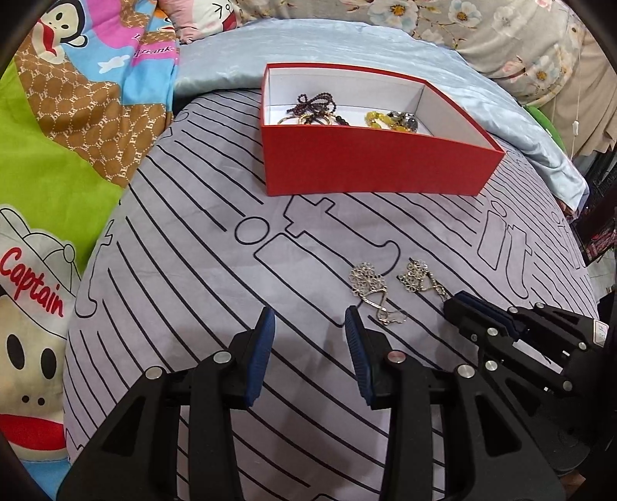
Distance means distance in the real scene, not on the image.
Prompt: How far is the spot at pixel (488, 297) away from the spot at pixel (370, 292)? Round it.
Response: Around 0.11 metres.

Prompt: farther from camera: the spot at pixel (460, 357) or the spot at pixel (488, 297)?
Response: The spot at pixel (488, 297).

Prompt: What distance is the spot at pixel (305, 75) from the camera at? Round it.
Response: Around 0.24 metres.

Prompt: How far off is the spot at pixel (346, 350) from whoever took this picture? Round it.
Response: Around 0.13 metres.

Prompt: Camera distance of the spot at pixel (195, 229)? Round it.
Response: Around 0.17 metres.

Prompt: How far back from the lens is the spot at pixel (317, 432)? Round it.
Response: Around 0.11 metres.

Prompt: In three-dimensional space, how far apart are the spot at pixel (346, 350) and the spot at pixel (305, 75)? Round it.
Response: Around 0.31 metres.

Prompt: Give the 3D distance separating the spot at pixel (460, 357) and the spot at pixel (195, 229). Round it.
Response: Around 0.22 metres.

